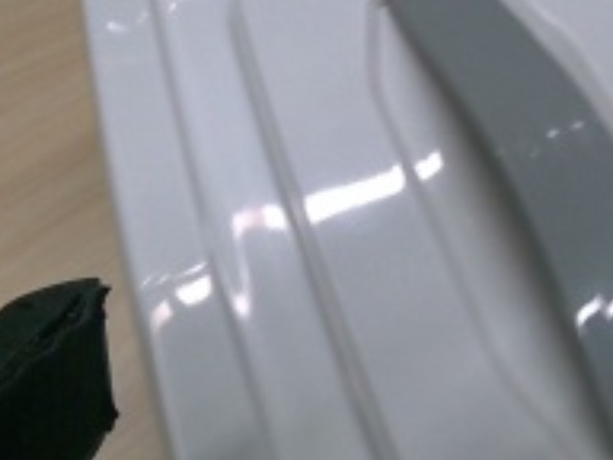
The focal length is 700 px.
depth diff the spot at (x=167, y=4) - the spot at (x=228, y=212) (cm) ... 2.9
depth diff the spot at (x=387, y=46) - the spot at (x=324, y=257) (cm) ... 2.5
camera depth of the spot at (x=221, y=103) (cm) ... 16.5
direct distance the lid at pixel (x=324, y=218)–the spot at (x=228, y=212) (cm) ... 2.1
